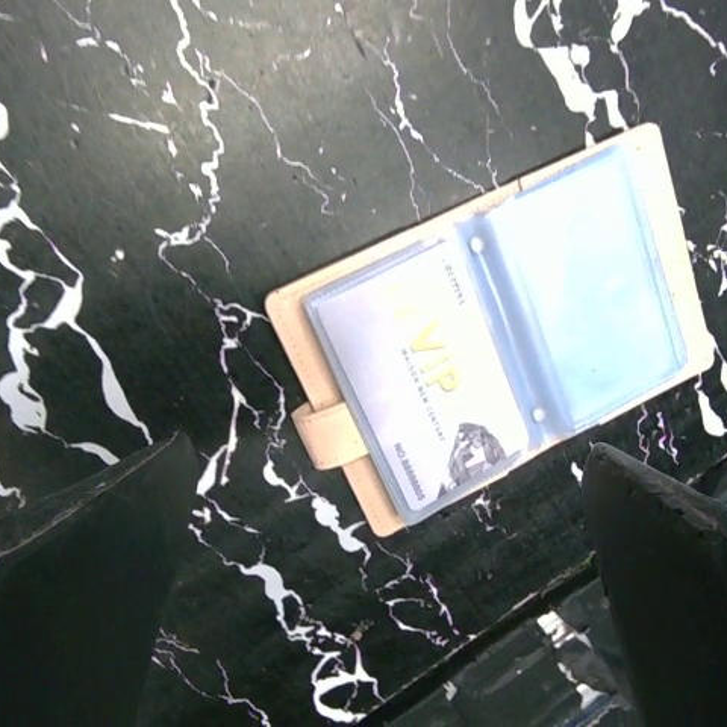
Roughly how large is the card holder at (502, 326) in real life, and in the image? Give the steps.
Real span ≈ 16.7 cm
Edges: (297, 428), (687, 250)
Apparent span = √((687 − 297)² + (428 − 250)²) = 429 px
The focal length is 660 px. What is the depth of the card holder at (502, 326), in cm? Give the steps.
Distance = focal length × real span ÷ apparent span = 660 × 16.7 ÷ 429 = 25.7 cm
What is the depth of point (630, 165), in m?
0.240
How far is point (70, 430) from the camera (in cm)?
21.7
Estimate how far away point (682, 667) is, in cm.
9.8
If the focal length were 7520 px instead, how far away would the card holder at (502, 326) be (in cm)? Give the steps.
Distance = focal length × real span ÷ apparent span = 7520 × 16.7 ÷ 429 = 292.7 cm
